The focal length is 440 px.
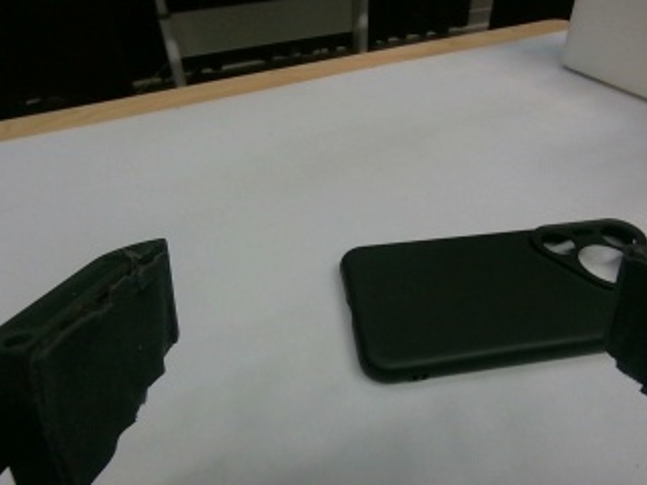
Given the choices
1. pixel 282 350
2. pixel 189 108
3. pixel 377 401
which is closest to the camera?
pixel 377 401

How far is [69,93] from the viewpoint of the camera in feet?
5.59

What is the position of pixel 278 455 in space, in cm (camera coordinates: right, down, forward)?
(-1.6, 7.7, 16.0)

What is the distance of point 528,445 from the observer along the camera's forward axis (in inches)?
6.19

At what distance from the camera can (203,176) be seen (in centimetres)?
30.5

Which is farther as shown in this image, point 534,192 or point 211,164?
point 211,164

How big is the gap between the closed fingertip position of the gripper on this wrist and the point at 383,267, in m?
0.11

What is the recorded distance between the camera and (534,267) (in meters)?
0.21

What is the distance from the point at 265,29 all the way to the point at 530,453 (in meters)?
1.80

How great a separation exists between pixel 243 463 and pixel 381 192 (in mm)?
180

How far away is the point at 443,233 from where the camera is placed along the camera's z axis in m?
0.25

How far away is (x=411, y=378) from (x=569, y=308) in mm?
81

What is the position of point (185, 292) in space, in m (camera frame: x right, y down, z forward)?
(-0.069, 0.025, 0.224)

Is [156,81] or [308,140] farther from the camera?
[156,81]

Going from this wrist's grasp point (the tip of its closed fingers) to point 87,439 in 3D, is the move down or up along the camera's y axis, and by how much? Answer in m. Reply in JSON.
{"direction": "down", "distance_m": 0.021}

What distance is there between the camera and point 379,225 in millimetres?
258

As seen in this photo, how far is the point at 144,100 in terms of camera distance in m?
0.45

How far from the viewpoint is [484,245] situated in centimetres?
22.6

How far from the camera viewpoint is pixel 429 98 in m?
0.39

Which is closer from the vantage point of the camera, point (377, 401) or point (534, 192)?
point (377, 401)

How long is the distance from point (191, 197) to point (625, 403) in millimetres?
255

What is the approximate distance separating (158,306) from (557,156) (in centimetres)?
31.3

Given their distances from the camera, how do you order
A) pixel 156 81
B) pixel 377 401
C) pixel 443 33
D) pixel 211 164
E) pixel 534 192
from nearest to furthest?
1. pixel 377 401
2. pixel 534 192
3. pixel 211 164
4. pixel 156 81
5. pixel 443 33

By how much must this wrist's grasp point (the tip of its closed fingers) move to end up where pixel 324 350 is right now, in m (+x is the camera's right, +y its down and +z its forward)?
(-0.016, 0.040, 0.081)

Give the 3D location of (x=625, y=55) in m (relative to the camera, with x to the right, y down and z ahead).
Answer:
(0.273, -0.169, 0.378)

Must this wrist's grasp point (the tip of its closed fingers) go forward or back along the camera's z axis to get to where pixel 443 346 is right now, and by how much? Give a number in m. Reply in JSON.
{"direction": "forward", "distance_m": 0.068}

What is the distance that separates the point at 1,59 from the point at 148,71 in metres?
0.50
